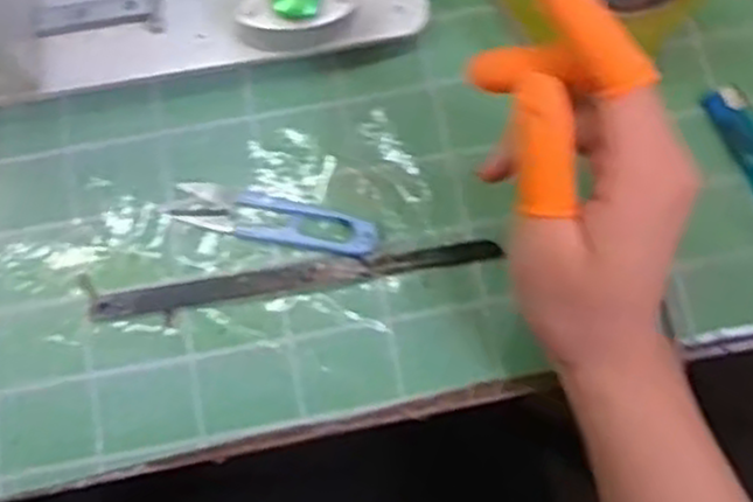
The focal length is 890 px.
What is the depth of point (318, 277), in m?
0.43
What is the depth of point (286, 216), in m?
0.44
